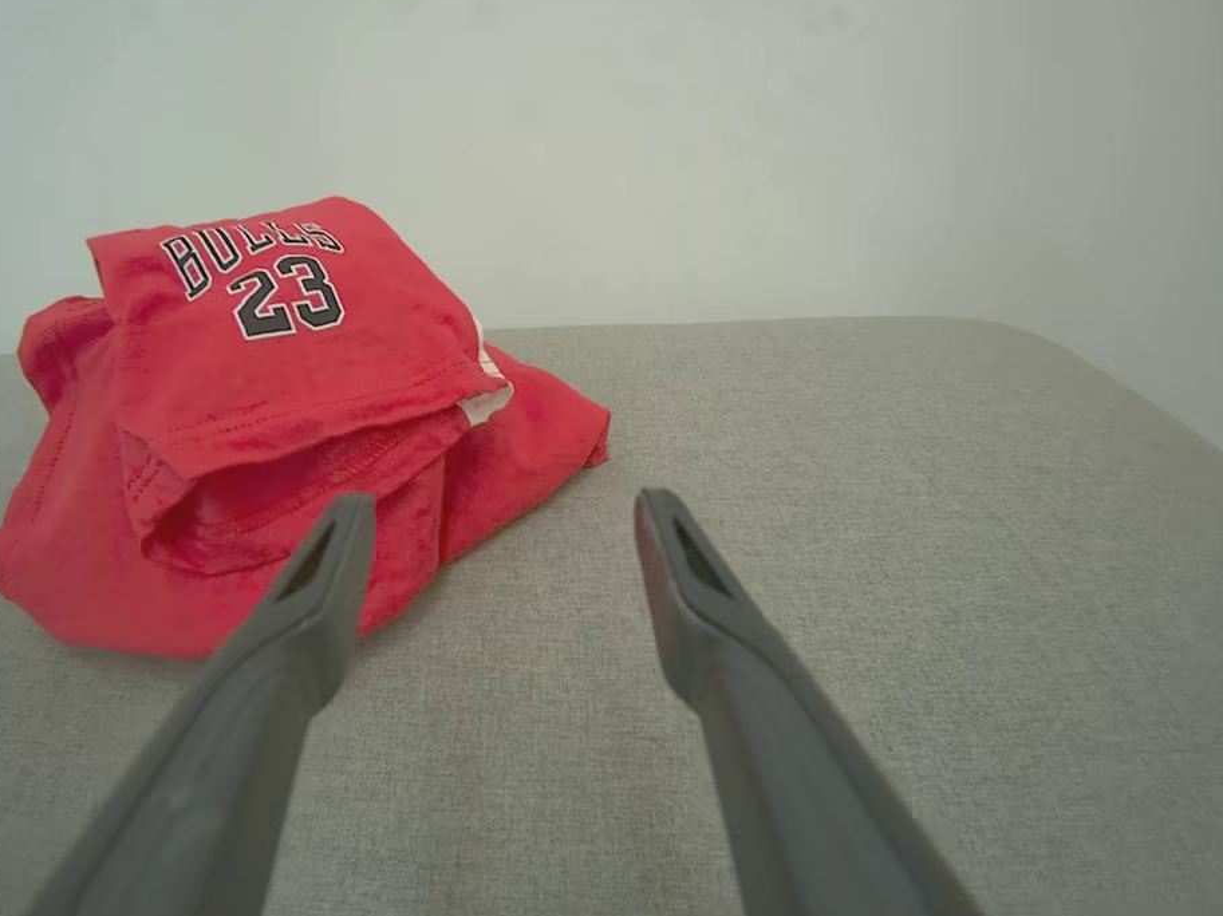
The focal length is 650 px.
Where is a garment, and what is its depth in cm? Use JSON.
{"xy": [273, 378], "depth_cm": 21.6}
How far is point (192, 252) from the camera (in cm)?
23.1
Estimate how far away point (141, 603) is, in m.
0.223
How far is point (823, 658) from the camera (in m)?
0.227
